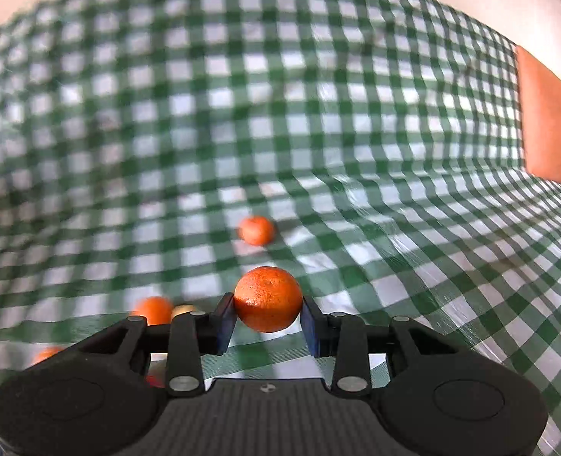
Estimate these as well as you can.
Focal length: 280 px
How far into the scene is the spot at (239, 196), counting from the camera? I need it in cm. Looks like 40.6 cm.
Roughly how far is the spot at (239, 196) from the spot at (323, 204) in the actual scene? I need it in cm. Somewhere around 12.1 cm.
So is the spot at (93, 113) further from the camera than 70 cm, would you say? no
